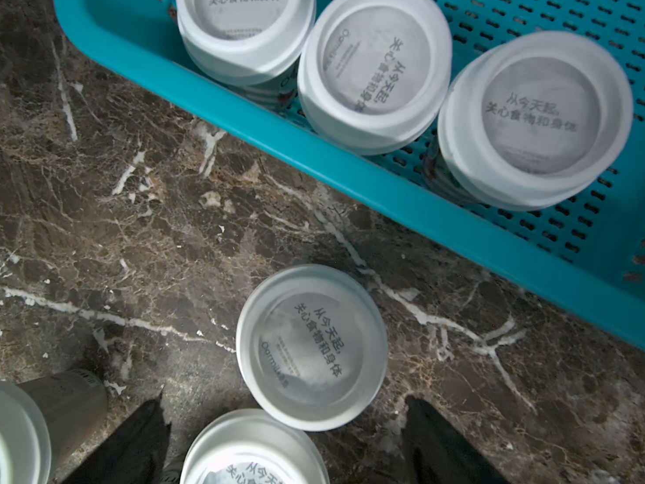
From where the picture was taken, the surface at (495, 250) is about 4 inches away.
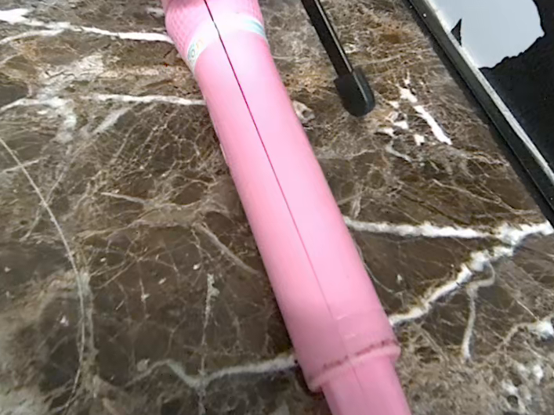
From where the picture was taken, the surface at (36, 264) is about 7 inches away.
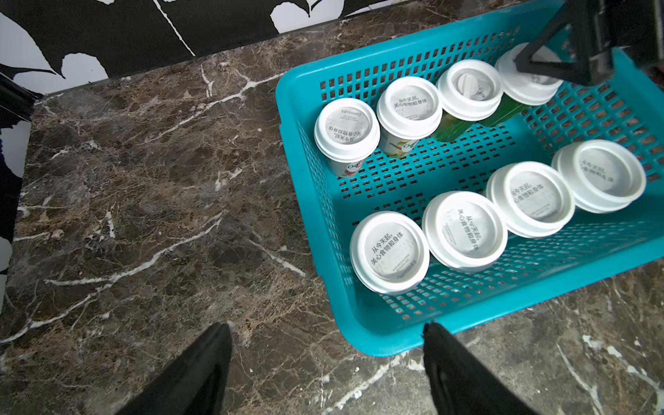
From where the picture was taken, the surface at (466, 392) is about 3 inches away.
